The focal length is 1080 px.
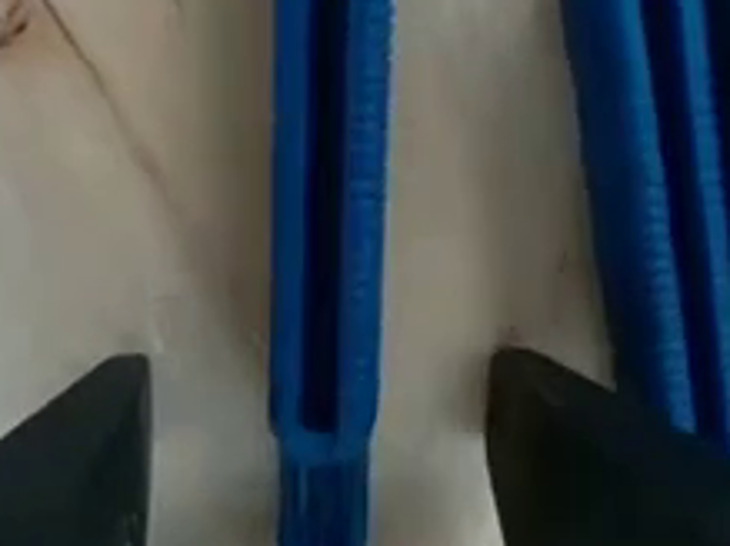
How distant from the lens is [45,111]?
9.7cm

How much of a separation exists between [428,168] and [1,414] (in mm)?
49

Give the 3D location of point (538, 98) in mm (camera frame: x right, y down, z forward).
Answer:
(16, -16, 102)

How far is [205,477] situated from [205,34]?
1.75 inches

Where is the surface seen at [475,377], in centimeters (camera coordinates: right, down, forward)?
(1.0, 1.0, 11.0)

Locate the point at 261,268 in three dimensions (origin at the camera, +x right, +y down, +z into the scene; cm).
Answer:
(-1.0, -0.1, 10.4)

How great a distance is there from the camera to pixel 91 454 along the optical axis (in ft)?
0.263

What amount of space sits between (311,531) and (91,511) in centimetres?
3.4

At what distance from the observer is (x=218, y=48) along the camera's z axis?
9.7cm

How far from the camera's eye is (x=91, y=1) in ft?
0.311

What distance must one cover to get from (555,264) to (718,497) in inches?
1.38

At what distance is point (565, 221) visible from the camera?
4.18 inches

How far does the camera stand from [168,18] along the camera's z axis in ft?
0.315

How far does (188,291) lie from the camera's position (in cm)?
10.4

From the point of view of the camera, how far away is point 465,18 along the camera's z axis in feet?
0.325

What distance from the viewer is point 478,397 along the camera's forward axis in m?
0.111

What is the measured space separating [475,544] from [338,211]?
0.041m
